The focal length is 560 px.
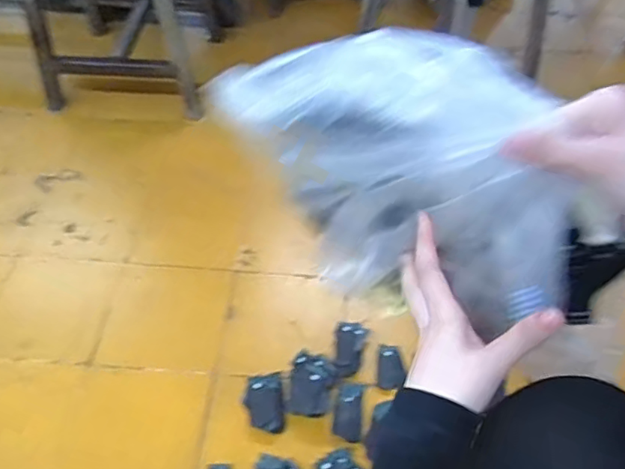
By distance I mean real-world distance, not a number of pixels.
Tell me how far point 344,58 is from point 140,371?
64.6cm

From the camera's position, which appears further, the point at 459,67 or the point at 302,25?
the point at 302,25

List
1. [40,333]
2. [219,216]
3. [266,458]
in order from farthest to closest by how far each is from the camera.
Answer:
[219,216]
[40,333]
[266,458]

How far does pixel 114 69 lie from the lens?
3.859ft

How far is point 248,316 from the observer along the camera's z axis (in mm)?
920

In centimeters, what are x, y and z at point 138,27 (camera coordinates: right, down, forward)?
(-41.5, -49.3, 135.4)

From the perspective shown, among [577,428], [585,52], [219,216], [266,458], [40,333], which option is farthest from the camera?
[585,52]

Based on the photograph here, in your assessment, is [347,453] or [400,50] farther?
[347,453]

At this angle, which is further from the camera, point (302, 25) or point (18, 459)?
point (302, 25)

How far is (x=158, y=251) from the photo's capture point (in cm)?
99.9

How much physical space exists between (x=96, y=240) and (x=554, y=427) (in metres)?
0.861

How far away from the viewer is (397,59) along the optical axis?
37.5cm

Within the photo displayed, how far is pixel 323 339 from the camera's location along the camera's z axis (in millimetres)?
898

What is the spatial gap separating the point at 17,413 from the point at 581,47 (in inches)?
57.73

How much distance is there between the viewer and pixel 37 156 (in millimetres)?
1149

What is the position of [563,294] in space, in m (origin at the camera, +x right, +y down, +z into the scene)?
(0.173, 0.041, 0.382)

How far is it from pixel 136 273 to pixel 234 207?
205 mm

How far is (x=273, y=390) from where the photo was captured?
826mm

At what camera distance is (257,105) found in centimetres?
39.4

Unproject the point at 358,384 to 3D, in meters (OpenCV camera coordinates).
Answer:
(0.071, 0.229, 0.858)

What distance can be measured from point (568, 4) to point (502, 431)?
150.1cm

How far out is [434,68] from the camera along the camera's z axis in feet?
1.208

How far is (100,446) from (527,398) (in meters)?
0.642
